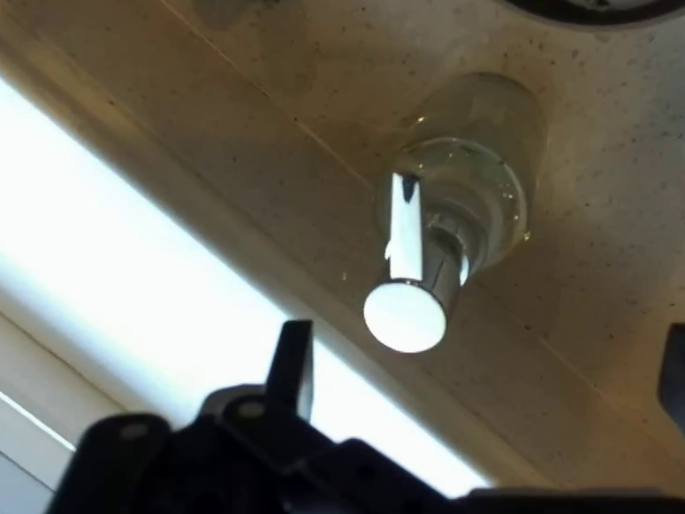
Input: In terms of depth, which comes first from the camera: the surface at (x=195, y=373) or the short nozzle?
Output: short nozzle
Input: Give a pixel on the pump, and its distance along the optical axis in cm.
Output: (x=406, y=318), 20.7cm
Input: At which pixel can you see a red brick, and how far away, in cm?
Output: Can't see any red brick
